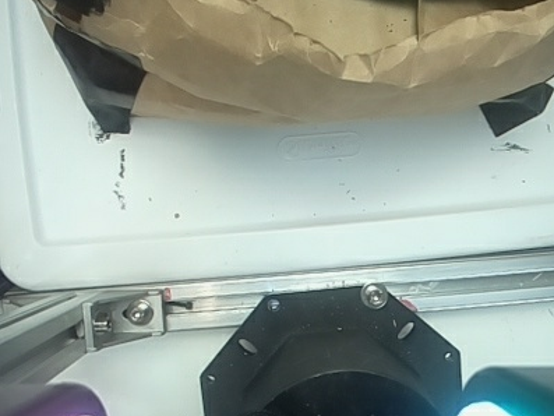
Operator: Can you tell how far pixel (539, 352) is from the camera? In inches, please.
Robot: roughly 10.6 inches
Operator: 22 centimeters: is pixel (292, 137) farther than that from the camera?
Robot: yes
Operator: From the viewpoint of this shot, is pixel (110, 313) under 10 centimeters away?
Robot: no
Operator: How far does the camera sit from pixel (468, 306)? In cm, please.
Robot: roughly 27.1 centimeters
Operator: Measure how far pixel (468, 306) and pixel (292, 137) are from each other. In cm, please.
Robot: roughly 14.6 centimeters
